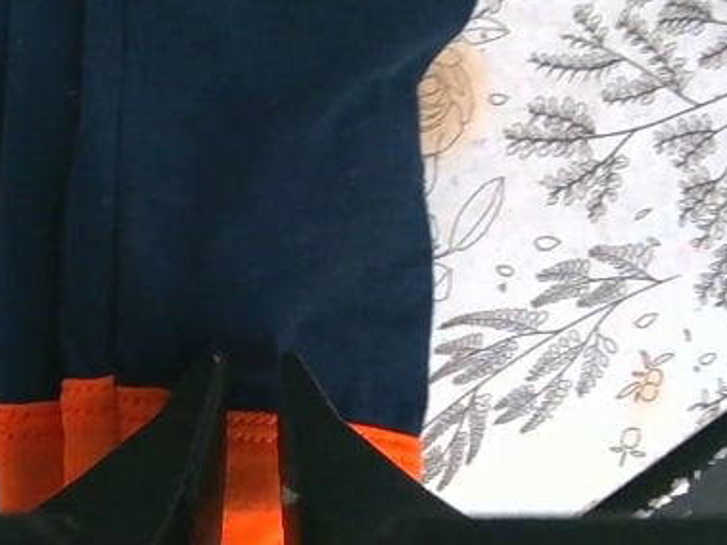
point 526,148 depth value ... 202 mm
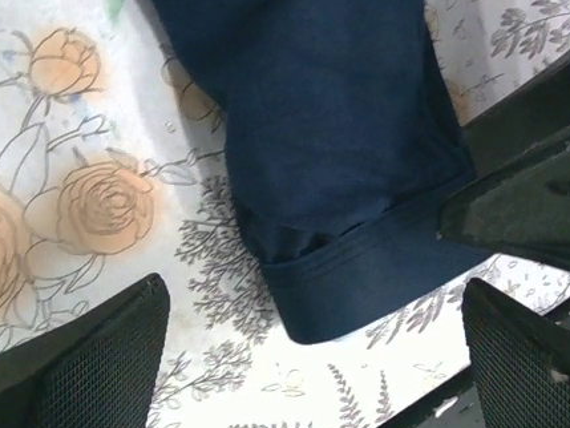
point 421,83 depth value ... 190 mm
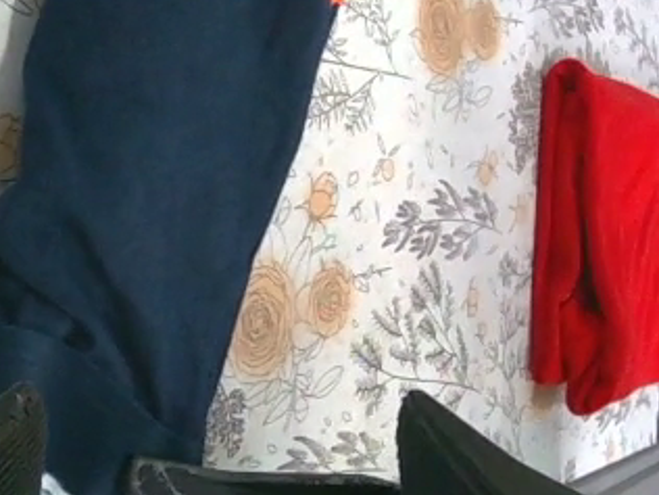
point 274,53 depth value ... 272 mm
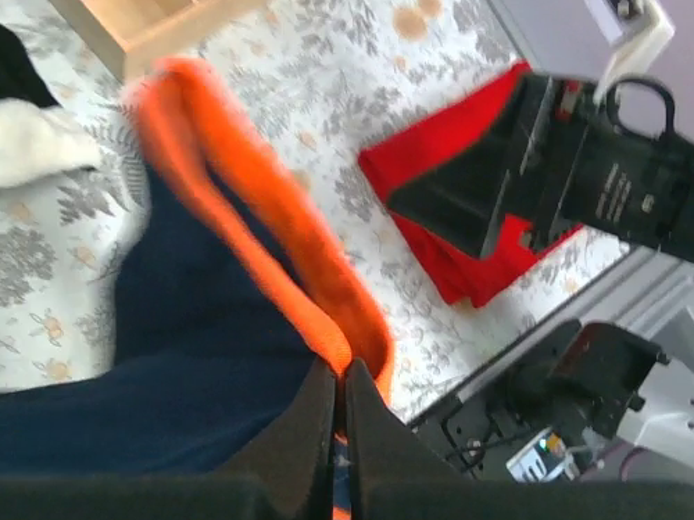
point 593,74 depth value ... 710 mm
